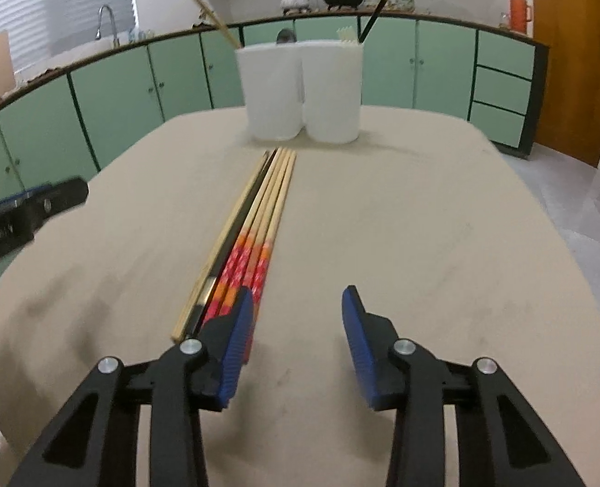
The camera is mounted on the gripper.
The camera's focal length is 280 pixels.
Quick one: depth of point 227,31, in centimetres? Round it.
~25 cm
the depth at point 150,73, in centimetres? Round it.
~122 cm
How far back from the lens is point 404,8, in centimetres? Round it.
~120 cm
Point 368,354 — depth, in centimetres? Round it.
~8 cm
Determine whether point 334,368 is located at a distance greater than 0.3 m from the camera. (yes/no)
No
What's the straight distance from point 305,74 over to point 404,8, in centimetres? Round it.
~168 cm
